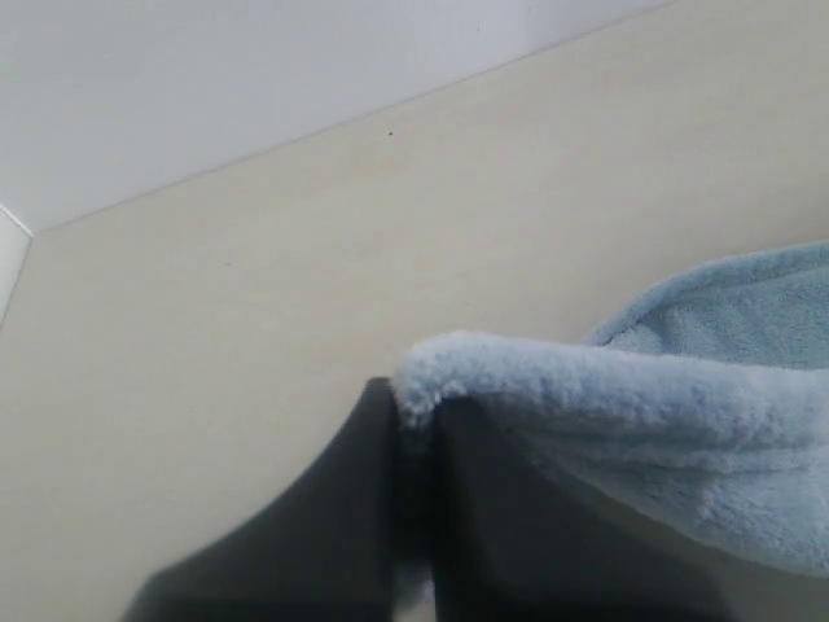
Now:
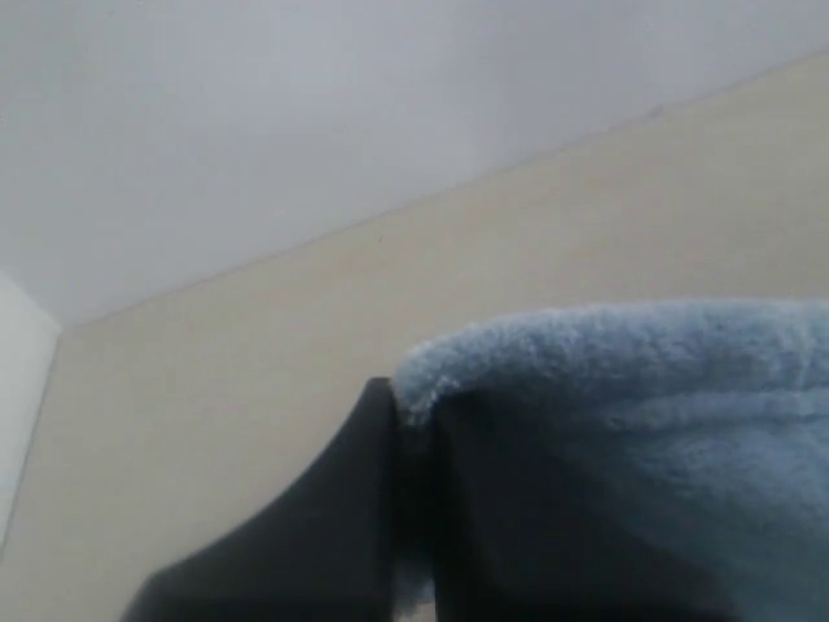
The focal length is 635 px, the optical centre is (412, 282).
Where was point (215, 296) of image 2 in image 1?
[204, 192]
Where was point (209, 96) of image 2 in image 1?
out of view
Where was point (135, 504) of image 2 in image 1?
[98, 430]
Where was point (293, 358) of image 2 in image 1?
[285, 270]
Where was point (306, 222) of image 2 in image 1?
[309, 107]
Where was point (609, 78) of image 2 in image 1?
out of view
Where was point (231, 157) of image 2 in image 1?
[213, 20]
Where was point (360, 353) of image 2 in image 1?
[363, 267]
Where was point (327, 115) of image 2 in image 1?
out of view
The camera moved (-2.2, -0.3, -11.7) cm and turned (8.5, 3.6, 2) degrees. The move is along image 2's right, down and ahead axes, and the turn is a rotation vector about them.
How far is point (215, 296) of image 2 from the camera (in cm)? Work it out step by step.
In image 1: (204, 192)
Lens distortion: small
Corrected for the turn = (204, 192) rotated by (-8.5, -3.6, -2) degrees = (160, 294)
Disparity in x = 160 - 215 = -55 px
Pixels from centre = 160 - 412 = -252 px
Depth = (focal length * move right - pixels from centre * move ahead) / disparity = (635 * (-2.2) - (-252) * (-11.7)) / (-55) = (-1397 - 2948.4) / (-55) = -4345.4 / (-55) = 79.0 cm
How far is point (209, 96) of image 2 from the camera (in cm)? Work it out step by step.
In image 1: out of view, so can't triangulate
Depth by eye ~ 67.2 cm
